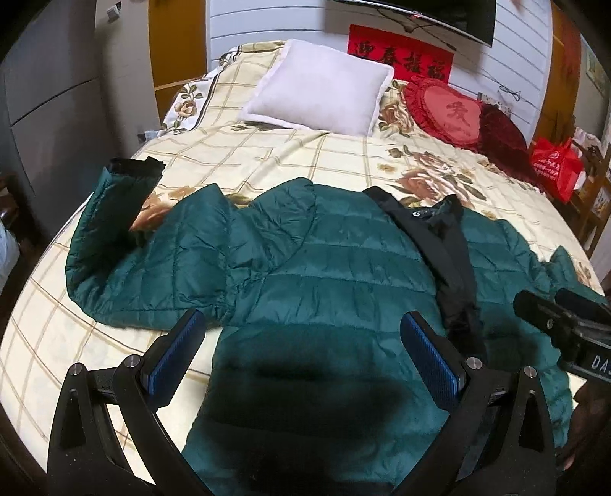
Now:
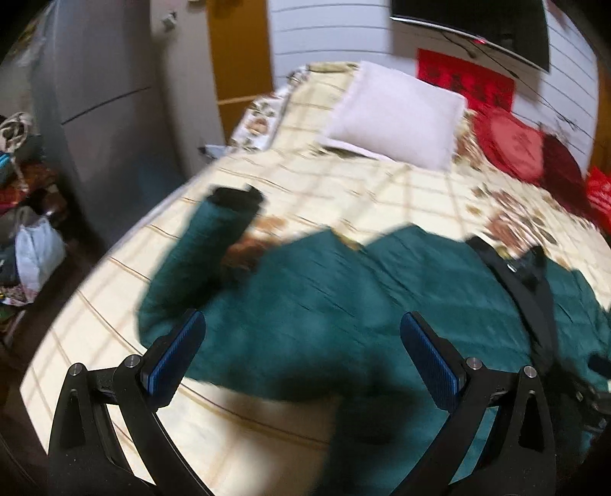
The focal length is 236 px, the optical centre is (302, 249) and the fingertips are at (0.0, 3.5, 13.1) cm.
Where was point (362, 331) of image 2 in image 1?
[229, 265]
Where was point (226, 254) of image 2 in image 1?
[137, 219]
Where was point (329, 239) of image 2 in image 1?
[212, 193]
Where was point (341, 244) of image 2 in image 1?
[220, 197]
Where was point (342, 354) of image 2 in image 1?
[210, 285]
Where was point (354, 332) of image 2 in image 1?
[223, 266]
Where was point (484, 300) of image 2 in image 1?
[377, 242]
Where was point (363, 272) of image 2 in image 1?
[238, 218]
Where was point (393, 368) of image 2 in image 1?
[260, 298]
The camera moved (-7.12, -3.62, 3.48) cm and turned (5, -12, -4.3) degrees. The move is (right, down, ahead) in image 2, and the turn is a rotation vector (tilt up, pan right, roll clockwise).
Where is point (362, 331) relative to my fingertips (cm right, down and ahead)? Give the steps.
Match in image 1: (229, 265)
Lens distortion: small
With the camera's turn undone = (229, 265) rotated by (-5, 12, 4.3) degrees = (278, 281)
Shift in x = 278 - 362 = -84 px
Pixels from centre = 278 - 302 = -24 px
Depth = (focal length * move right - pixels from centre * move ahead) / shift = (236 * (-7.12) - (-24) * 3.48) / (-84) = (-1680.32 - (-83.52)) / (-84) = -1596.8 / (-84) = 19.0 cm
Right of the camera ≈ 5.1 cm
Down from the camera ≈ 7.1 cm
Offset = (right, down, depth) - fingertips = (5.1, 7.1, 19.0) - (0.0, 3.5, 13.1) = (5.1, 3.6, 5.9) cm
Between the fingers? no
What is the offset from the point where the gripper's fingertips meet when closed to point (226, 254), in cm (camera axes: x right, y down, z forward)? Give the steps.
Match in image 1: (137, 219)
Lens distortion: too large to triangulate
Estimated depth ≈ 23.1 cm
Right of the camera ≈ -7.7 cm
Down from the camera ≈ 0.5 cm
Offset = (right, down, depth) - fingertips = (-7.7, 0.5, 23.1) - (0.0, 3.5, 13.1) = (-7.7, -3.0, 10.0) cm
Between the fingers? no
